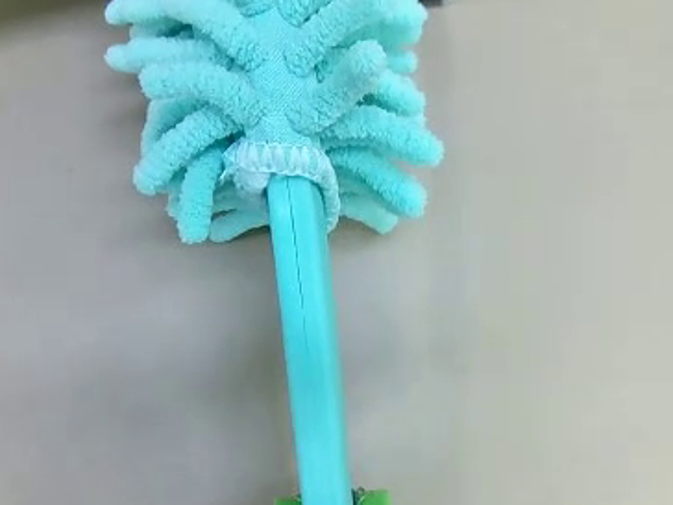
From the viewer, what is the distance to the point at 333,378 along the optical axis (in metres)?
0.120

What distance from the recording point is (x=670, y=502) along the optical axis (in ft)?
0.668

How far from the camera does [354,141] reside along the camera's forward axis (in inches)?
5.28

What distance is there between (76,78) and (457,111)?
0.120 metres

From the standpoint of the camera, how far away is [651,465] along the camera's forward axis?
0.204 m

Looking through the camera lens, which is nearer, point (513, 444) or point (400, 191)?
point (400, 191)

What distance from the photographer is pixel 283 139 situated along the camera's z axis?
0.405ft

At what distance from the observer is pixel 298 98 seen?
0.411 feet

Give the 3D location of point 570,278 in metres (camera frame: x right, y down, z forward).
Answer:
(0.076, 0.007, 0.210)

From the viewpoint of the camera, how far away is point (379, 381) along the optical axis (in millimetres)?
191

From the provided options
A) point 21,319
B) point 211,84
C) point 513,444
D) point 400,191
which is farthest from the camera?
point 513,444

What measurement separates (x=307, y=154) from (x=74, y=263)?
92 mm

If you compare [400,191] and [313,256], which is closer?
[313,256]

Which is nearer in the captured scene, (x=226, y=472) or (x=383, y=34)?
(x=383, y=34)

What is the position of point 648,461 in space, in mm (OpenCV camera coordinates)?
(107, 68, 204)

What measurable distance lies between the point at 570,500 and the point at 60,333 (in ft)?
0.540

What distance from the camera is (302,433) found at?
0.384 feet

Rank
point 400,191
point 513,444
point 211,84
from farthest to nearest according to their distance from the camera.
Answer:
point 513,444 → point 400,191 → point 211,84

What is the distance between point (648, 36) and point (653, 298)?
4.10 inches

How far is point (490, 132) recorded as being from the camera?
214mm

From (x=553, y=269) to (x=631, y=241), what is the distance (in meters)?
0.034

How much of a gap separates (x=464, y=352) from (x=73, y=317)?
0.115 meters

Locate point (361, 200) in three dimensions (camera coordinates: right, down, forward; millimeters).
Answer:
(6, -12, 151)
